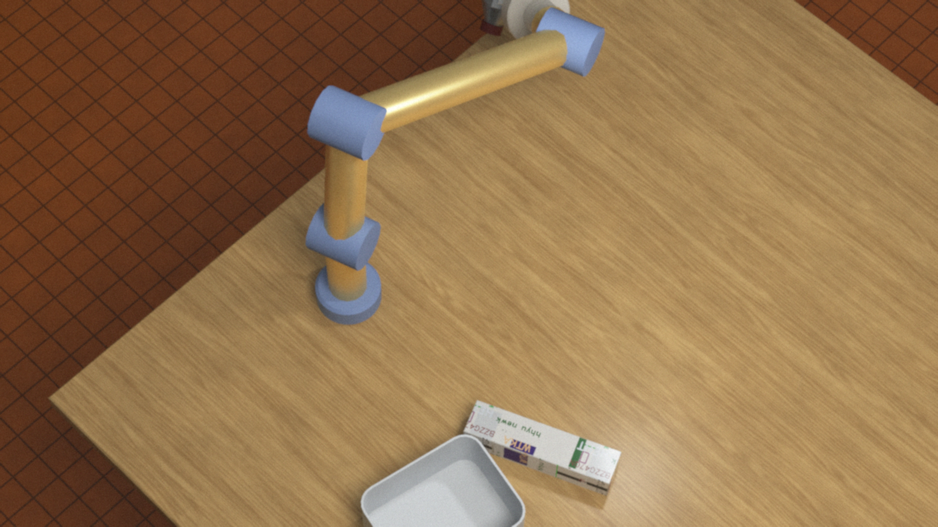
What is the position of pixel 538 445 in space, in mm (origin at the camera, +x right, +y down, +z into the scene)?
(85, 223, 2349)

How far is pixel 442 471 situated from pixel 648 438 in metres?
0.26

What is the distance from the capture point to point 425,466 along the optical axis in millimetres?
2329

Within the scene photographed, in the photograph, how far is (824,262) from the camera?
8.279ft

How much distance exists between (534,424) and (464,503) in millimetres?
130

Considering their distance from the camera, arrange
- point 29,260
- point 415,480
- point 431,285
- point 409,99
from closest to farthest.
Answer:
point 409,99
point 415,480
point 431,285
point 29,260

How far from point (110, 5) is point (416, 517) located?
177.5cm

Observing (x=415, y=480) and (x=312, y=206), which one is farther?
(x=312, y=206)

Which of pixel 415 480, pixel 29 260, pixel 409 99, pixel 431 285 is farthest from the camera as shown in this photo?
pixel 29 260

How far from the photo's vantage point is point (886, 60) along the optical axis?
12.250 ft

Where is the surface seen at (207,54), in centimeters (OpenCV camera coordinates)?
(-50.8, -40.6, 372.4)

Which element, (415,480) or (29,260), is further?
(29,260)

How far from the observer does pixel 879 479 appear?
7.791 feet

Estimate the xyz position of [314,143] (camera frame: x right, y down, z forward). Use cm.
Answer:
(-29.1, -22.8, 362.8)

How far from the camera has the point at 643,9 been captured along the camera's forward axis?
8.921 feet

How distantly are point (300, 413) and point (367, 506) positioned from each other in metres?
0.17

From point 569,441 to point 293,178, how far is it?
4.496 feet

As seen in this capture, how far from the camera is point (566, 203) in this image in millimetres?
2563

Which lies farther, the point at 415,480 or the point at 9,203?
the point at 9,203

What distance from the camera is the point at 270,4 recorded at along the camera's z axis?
3784 millimetres

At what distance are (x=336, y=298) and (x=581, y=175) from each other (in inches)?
15.11

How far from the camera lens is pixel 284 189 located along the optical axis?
3.58m

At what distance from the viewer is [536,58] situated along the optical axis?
2299 mm
